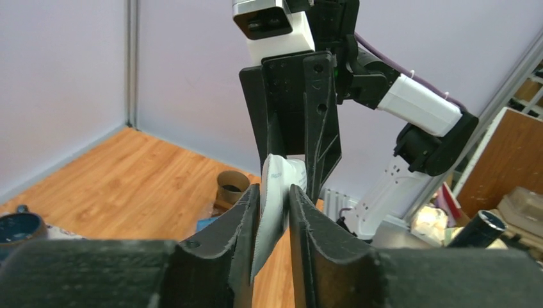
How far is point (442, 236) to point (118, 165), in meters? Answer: 1.005 meters.
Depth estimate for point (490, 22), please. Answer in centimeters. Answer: 65.1 centimeters.
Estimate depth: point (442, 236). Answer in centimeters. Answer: 87.6 centimeters.
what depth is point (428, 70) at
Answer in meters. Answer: 0.726 meters.
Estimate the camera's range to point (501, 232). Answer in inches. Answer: 27.0 inches.
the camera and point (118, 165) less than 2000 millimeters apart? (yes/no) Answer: Yes.
